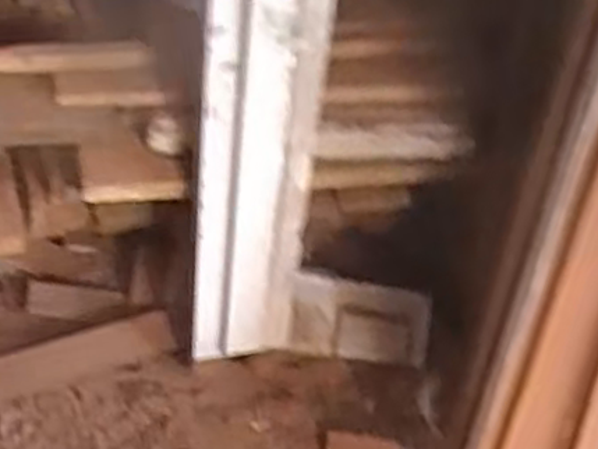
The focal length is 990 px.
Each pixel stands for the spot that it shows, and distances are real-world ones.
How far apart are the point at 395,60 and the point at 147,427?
2.216ft

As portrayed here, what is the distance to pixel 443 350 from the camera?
1.644m

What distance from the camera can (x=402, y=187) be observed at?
4.872 ft

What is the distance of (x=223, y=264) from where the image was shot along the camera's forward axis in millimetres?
1459

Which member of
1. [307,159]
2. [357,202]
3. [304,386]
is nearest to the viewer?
[307,159]

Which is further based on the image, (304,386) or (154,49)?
(304,386)

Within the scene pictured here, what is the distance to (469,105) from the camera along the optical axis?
146.2 centimetres

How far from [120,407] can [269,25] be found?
0.693m

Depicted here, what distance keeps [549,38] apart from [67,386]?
0.878 m

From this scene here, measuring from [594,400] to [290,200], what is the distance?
52.7cm

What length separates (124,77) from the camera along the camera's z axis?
137.3 centimetres

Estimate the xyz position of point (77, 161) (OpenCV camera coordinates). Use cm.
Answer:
(-31.2, -9.0, 137.6)

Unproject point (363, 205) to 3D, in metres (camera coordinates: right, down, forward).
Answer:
(0.093, -0.027, 1.510)

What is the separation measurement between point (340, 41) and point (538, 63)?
26.6 centimetres

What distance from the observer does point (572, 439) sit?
1493 millimetres

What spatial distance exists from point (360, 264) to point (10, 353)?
0.630m

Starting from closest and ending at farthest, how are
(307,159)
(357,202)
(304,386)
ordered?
(307,159), (357,202), (304,386)

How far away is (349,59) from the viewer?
56.22 inches

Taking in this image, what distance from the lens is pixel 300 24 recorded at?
3.895ft

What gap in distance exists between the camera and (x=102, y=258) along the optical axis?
164.1 centimetres

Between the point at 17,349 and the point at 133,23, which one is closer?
the point at 133,23

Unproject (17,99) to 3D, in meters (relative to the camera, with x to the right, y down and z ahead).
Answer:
(-0.385, -0.172, 1.331)

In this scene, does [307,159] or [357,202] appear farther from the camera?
[357,202]
